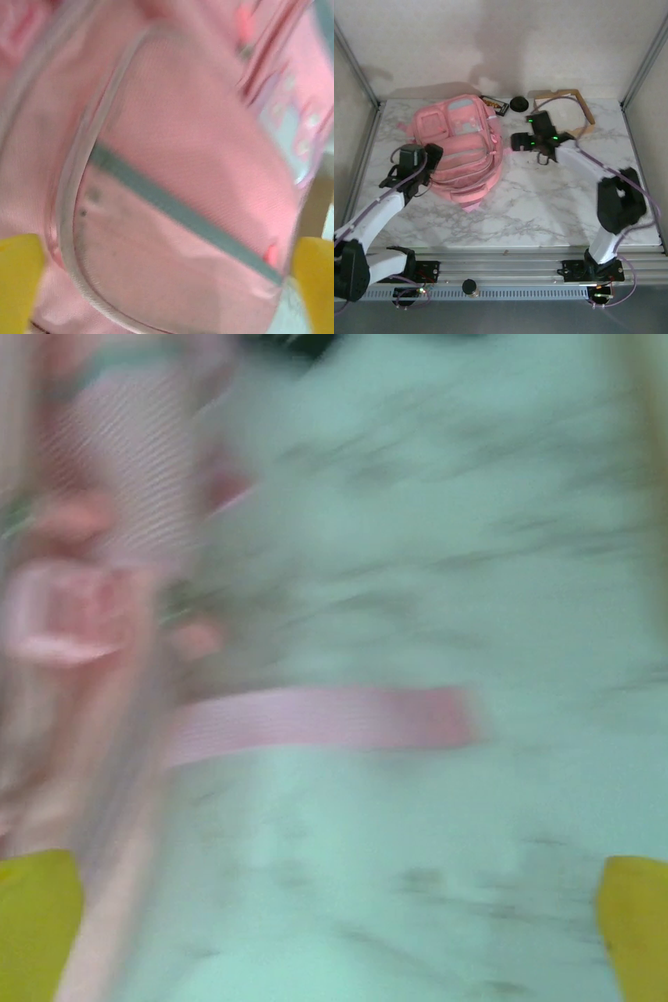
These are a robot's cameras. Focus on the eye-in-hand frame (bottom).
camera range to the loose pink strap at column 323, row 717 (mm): 241
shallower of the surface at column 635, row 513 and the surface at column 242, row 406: surface at column 635, row 513
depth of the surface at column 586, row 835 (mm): 209
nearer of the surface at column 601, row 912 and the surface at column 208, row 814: surface at column 601, row 912
